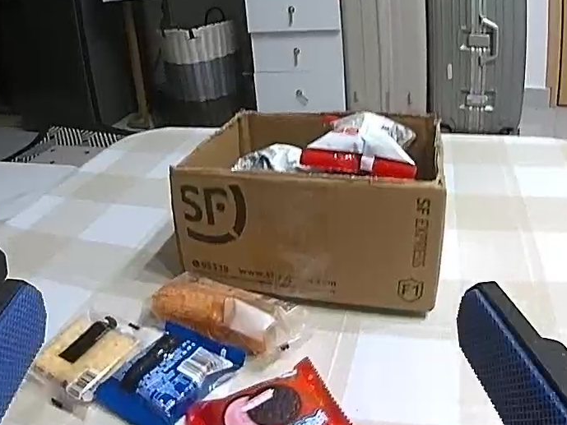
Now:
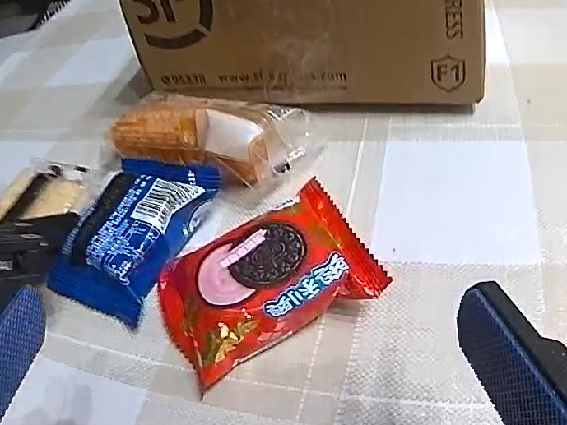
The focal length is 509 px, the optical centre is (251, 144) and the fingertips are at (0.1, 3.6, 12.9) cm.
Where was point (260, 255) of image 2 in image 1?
[269, 406]
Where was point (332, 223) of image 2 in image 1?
[317, 389]
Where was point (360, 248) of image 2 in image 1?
[335, 408]
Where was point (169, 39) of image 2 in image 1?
[206, 236]
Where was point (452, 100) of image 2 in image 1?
[410, 308]
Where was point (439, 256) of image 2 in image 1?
[387, 417]
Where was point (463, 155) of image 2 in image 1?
[413, 349]
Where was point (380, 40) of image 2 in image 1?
[364, 263]
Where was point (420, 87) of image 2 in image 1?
[388, 297]
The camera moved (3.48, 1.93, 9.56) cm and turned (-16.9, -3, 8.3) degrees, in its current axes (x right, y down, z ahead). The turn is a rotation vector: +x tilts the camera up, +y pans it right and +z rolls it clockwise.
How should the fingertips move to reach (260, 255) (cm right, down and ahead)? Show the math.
Match in image 1: (269, 406)
Lens distortion: too large to triangulate
Depth by eye ≈ 17.6 cm
Right of the camera = (x − centre x) × depth / focal length = (260 − 251) × 17.6 / 509 = 0.3 cm
Down from the camera = (y − centre y) × depth / focal length = (255 − 144) × 17.6 / 509 = 3.8 cm
Offset = (right, down, depth) − fingertips = (0.3, 3.8, 17.6) − (0.1, 3.6, 12.9) = (0.2, 0.2, 4.7) cm
Would closing now pinch that exact spot? no
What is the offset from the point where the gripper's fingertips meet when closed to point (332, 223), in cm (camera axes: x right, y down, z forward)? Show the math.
Match in image 1: (317, 389)
Lens distortion: too large to triangulate
Depth by eye ≈ 18.4 cm
Right of the camera = (x − centre x) × depth / focal length = (332 − 251) × 18.4 / 509 = 2.9 cm
Down from the camera = (y − centre y) × depth / focal length = (223 − 144) × 18.4 / 509 = 2.9 cm
Offset = (right, down, depth) − fingertips = (2.9, 2.9, 18.4) − (0.1, 3.6, 12.9) = (2.8, -0.7, 5.5) cm
Would closing now pinch that exact spot? no
